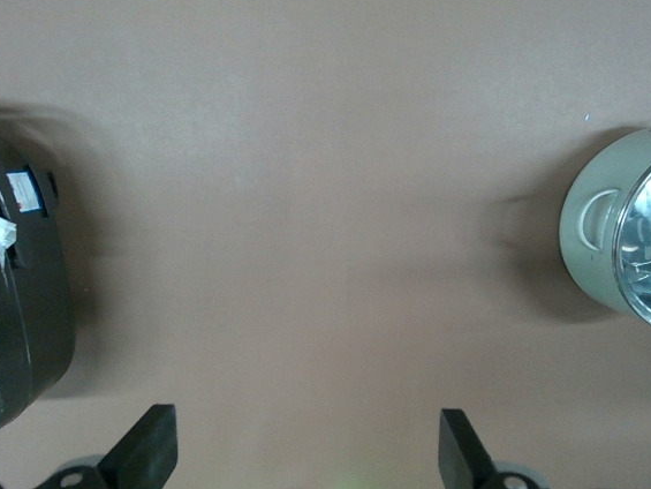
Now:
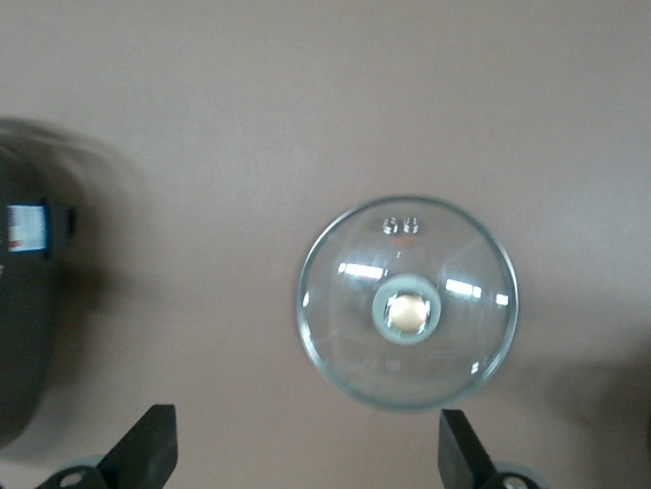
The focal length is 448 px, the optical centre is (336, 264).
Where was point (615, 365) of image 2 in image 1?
[524, 194]
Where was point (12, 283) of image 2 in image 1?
[26, 238]
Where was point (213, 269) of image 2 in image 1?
[187, 195]
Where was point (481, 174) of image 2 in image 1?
[388, 62]
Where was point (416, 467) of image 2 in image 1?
[391, 313]
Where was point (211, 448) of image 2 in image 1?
[226, 341]
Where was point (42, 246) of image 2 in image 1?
[38, 206]
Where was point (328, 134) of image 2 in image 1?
[254, 55]
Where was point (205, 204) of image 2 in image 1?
[165, 141]
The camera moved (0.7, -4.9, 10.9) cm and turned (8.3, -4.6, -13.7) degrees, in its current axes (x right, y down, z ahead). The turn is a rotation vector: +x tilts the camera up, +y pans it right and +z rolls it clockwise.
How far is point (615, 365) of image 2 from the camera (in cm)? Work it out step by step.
In image 1: (524, 194)
Lens distortion: small
Without the rotation = (524, 194) rotated by (-8.3, 4.6, 13.7) degrees = (571, 310)
Shift in y = 310 - 365 = -55 px
Pixels from centre = 310 - 264 = 46 px
Depth = (focal length * move down - pixels from centre * move ahead) / shift = (448 * (-4.9) - 46 * 10.9) / (-55) = (-2195.2 - 501.4) / (-55) = -2696.6 / (-55) = 49.0 cm
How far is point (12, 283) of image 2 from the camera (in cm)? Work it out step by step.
In image 1: (26, 238)
Lens distortion: small
Without the rotation = (26, 238) rotated by (-8.3, 4.6, 13.7) degrees = (85, 238)
Shift in x = 85 - 12 = 73 px
Pixels from centre = 85 - 336 = -251 px
Depth = (focal length * move right - pixels from centre * move ahead) / shift = (448 * 0.7 - (-251) * 10.9) / 73 = (313.6 - (-2735.9)) / 73 = 3049.5 / 73 = 41.8 cm
